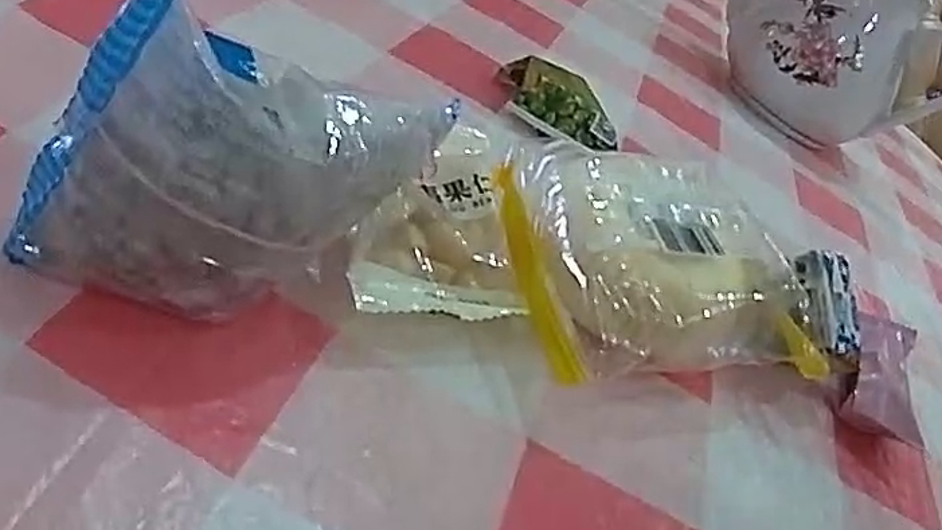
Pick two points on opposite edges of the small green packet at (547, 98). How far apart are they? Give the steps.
True size ≈ 5.2 cm
Edges: (504, 82), (615, 124)
Size in the image = √((615 − 504)² + (124 − 82)²) = 119 px
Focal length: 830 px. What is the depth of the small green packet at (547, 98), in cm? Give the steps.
Depth = focal length × true size ÷ size in the image = 830 × 5.2 ÷ 119 = 36.3 cm
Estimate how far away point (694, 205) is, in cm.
25.8
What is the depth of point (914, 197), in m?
0.62
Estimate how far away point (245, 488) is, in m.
0.16
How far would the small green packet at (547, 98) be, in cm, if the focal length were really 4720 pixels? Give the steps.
Depth = focal length × true size ÷ size in the image = 4720 × 5.2 ÷ 119 = 206.3 cm
